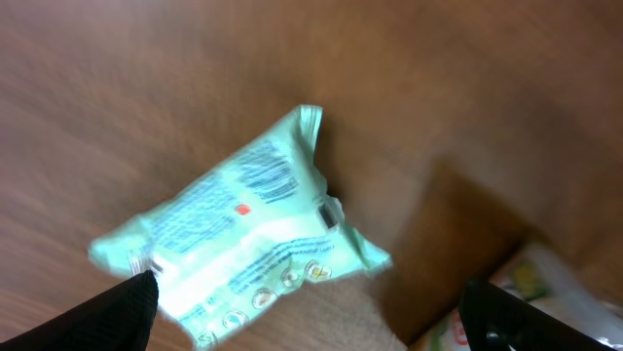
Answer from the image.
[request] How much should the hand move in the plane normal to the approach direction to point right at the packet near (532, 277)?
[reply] Shift 101 mm right and 30 mm down.
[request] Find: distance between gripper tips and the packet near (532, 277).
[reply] I estimate 112 mm.
